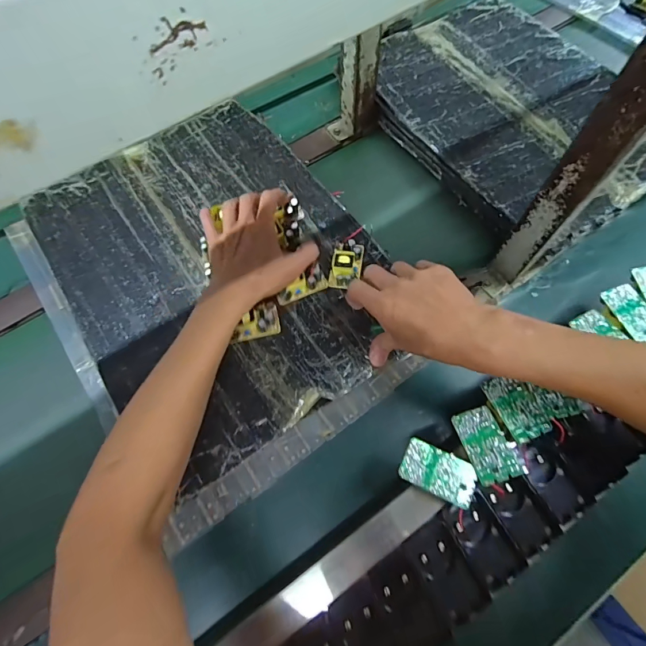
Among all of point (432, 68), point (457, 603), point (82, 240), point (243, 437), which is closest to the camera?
point (457, 603)

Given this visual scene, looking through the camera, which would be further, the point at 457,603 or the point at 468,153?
the point at 468,153

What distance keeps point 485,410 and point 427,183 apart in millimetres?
372

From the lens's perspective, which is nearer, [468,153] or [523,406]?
[523,406]

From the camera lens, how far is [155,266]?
1.631ft

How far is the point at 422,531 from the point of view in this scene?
360 millimetres

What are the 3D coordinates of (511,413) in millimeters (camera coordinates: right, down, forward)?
(178, 86, 365)

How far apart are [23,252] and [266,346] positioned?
397mm

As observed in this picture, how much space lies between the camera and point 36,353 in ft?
1.940

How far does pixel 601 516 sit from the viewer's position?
414mm

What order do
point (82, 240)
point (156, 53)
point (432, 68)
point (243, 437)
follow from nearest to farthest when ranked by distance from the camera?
point (156, 53) → point (243, 437) → point (82, 240) → point (432, 68)

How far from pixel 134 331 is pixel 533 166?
1.873 feet

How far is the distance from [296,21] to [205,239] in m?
0.397

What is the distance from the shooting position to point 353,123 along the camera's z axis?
620 mm

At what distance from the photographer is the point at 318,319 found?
46.3cm

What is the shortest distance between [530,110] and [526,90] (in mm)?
46

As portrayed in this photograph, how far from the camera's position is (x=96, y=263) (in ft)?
1.636

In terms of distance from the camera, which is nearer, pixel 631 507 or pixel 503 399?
pixel 503 399

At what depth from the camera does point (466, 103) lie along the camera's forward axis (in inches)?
23.33

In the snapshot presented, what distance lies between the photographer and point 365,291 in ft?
1.291

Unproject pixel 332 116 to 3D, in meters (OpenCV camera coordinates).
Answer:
(0.016, -0.355, 0.663)

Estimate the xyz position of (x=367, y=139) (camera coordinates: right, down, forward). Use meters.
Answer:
(0.073, -0.301, 0.634)

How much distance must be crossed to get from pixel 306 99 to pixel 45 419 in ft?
2.188
